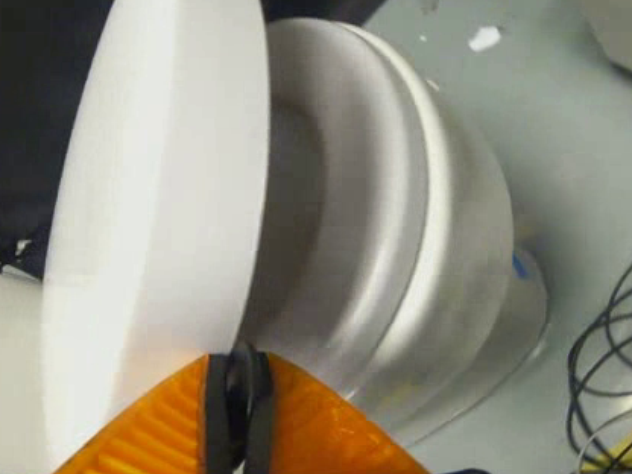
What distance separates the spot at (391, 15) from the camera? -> I'd say 82.0cm.
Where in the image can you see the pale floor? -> (584, 125)
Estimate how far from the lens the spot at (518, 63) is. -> About 62.6cm from the camera.
